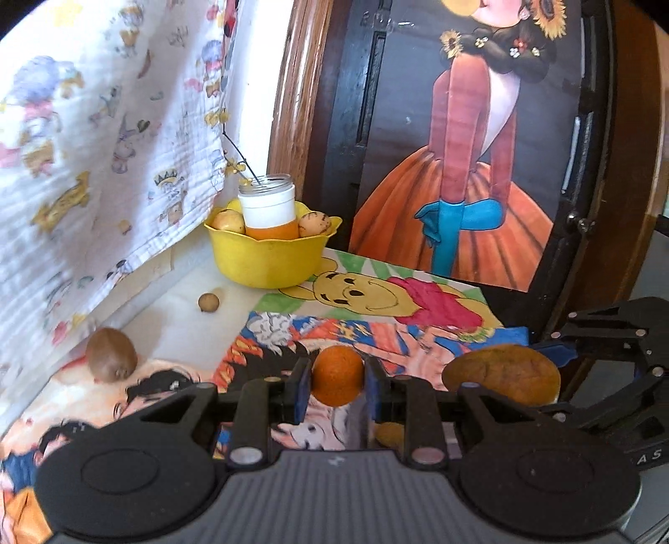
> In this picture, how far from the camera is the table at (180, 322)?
Approximately 35.9cm.
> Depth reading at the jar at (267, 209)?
Approximately 41.5cm.
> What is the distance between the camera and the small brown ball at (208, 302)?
Approximately 38.7cm.
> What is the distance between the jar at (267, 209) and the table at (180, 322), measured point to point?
Approximately 19.4cm.
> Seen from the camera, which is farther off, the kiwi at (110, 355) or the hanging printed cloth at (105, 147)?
The kiwi.
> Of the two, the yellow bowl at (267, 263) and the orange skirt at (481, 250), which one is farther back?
The orange skirt.
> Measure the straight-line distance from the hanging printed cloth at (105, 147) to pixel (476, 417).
Approximately 30.8cm.
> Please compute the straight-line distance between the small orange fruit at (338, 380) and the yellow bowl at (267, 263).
Approximately 29.8cm.
